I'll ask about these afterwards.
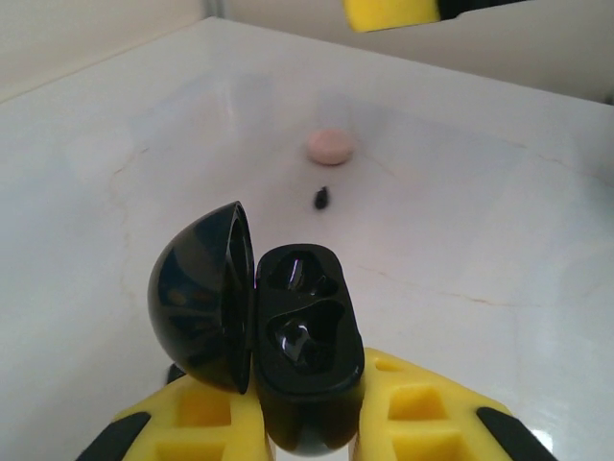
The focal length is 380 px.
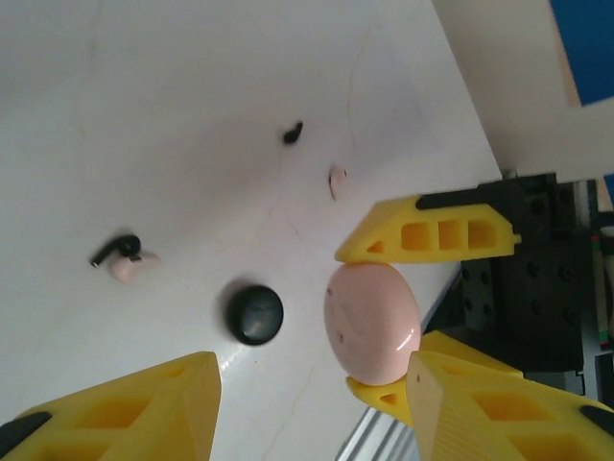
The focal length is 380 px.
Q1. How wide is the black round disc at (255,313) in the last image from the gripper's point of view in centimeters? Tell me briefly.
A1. 4.6 cm wide.

